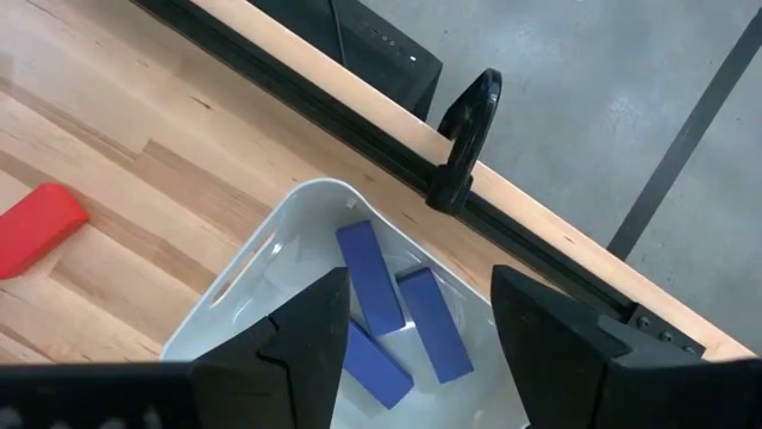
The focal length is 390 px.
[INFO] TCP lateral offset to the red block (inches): left 9.1
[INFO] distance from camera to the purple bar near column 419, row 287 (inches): 10.5
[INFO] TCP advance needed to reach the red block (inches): 5.2
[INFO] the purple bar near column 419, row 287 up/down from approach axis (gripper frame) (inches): down 3.3
